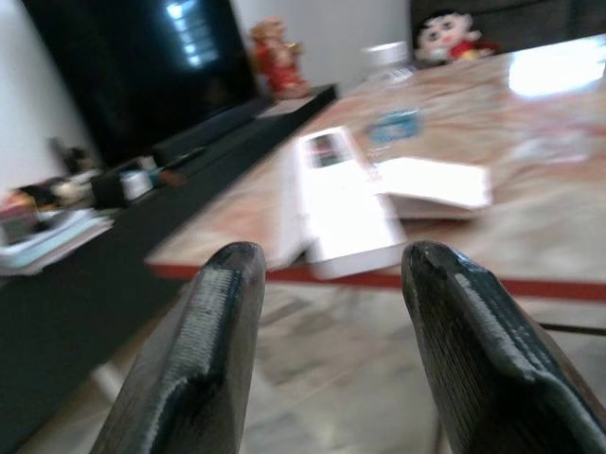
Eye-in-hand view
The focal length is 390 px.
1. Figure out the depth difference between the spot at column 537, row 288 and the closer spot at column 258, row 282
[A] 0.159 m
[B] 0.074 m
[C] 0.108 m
A
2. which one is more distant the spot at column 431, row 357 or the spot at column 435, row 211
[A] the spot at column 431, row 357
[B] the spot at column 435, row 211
B
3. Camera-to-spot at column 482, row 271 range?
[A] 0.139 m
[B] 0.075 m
B
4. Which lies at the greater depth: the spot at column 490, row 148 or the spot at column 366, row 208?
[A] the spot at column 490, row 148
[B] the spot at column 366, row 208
A
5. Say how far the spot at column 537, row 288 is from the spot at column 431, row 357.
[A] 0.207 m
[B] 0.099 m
A
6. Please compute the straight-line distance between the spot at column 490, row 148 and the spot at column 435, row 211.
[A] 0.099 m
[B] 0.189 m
B
